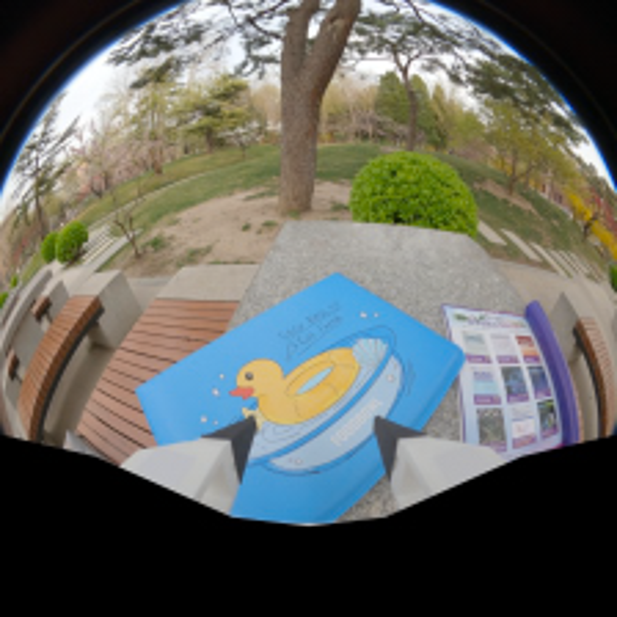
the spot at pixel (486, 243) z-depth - 228.6 cm.
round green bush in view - Yes.
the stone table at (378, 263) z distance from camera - 47.5 cm.
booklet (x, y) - (502, 378)
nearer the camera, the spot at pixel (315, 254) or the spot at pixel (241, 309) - The spot at pixel (241, 309).
